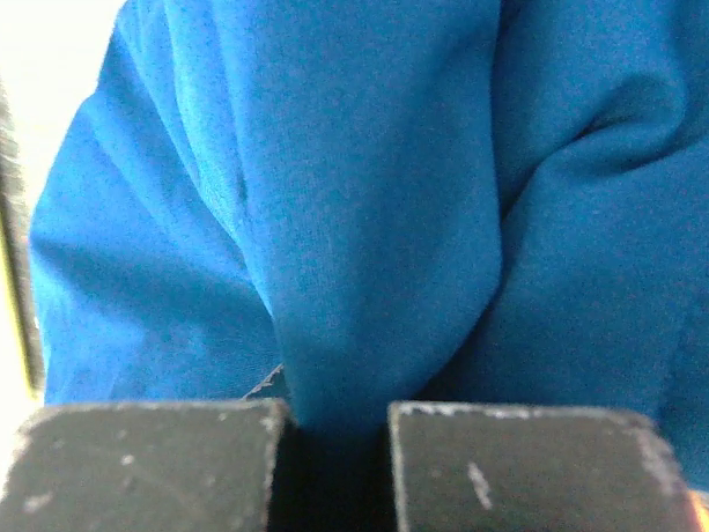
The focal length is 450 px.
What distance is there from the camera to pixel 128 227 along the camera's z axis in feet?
0.63

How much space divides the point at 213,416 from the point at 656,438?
0.106ft

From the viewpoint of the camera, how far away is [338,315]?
0.08 m

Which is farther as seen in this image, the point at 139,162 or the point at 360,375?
the point at 139,162

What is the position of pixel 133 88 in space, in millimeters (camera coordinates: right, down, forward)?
(-98, -79, 199)

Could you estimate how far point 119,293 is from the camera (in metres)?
0.18

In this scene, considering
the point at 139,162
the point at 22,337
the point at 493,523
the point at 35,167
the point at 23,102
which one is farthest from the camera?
the point at 22,337

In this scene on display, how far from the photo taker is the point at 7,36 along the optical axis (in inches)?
10.93

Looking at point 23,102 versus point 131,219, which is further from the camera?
point 23,102

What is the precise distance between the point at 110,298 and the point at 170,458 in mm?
176

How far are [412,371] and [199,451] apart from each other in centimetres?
5.7

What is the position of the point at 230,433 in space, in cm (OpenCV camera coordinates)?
(-0.9, 1.2, 3.2)

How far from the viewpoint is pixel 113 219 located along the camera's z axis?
19.6cm

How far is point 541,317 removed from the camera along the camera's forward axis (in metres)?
0.10

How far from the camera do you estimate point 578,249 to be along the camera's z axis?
10.1 centimetres

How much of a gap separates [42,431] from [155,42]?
0.19 m

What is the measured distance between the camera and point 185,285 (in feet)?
0.57

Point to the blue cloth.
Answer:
(366, 194)
